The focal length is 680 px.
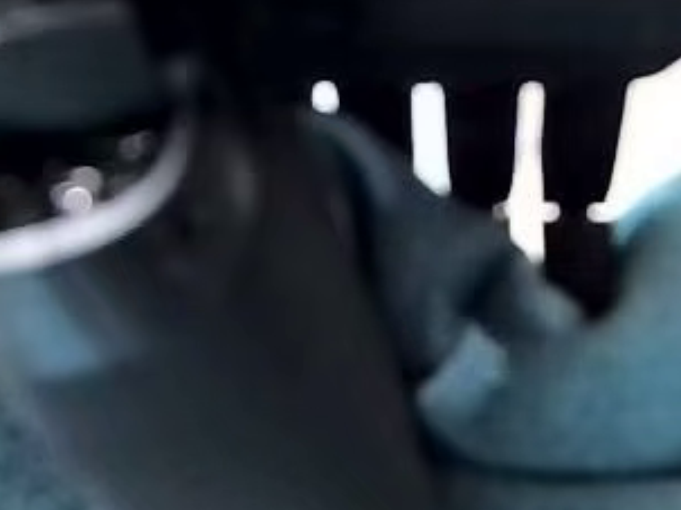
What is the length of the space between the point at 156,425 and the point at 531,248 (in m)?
0.059

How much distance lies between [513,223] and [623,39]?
0.045 meters

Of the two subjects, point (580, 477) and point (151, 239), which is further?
point (580, 477)

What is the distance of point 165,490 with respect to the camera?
9.5cm

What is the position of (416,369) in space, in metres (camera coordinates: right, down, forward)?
(0.012, 0.017, 0.101)

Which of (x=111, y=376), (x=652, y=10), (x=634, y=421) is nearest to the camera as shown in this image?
(x=652, y=10)

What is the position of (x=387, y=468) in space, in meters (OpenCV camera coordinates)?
(0.007, 0.031, 0.100)

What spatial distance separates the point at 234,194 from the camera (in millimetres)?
67

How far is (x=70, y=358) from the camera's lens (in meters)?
0.082

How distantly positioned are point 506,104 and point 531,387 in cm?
4.3

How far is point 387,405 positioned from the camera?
0.098 metres

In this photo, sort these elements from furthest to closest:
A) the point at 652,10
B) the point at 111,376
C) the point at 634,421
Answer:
the point at 634,421 > the point at 111,376 > the point at 652,10

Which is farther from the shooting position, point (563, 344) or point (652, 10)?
point (563, 344)

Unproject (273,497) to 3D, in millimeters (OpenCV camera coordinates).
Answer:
(-8, 32, 94)

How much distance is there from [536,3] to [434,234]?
4.1 centimetres

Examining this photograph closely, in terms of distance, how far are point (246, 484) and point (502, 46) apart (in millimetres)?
64

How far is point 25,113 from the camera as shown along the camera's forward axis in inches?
2.94

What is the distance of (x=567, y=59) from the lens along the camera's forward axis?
6.9cm

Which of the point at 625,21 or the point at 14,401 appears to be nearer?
the point at 625,21

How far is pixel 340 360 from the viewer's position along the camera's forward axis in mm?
87

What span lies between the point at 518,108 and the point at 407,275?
29 millimetres

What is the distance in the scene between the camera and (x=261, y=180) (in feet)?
0.224

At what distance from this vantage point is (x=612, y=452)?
0.359ft
